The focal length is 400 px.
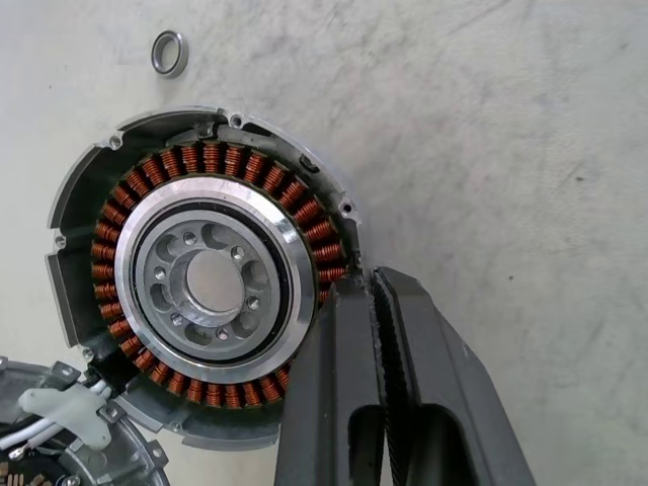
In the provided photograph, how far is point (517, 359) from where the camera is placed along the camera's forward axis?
12.8 centimetres

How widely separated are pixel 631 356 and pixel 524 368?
28 mm

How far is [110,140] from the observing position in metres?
0.102

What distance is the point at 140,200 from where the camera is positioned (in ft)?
0.366

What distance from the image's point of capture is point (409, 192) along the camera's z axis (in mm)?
142

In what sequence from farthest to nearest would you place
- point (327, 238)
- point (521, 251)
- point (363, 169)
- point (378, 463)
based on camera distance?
point (363, 169) → point (521, 251) → point (327, 238) → point (378, 463)

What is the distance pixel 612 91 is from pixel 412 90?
5.8 centimetres

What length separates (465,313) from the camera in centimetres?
13.5

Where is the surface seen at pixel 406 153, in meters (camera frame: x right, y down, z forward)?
(0.029, -0.033, 0.142)

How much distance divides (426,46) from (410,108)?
0.83 inches

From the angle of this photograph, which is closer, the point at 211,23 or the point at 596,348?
the point at 596,348

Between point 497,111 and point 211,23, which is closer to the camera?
point 497,111

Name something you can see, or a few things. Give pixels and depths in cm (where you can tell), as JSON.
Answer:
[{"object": "spoked rotor", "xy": [214, 285]}, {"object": "motor housing", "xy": [71, 244], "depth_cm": 11.3}]

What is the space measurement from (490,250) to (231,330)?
8.5 centimetres

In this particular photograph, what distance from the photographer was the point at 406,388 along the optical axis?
62mm

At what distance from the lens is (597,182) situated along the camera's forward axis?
4.48 inches

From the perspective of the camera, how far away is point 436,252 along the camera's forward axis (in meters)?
0.138

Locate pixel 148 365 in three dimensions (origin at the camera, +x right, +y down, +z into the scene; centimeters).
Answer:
(-5.4, 3.6, 12.2)
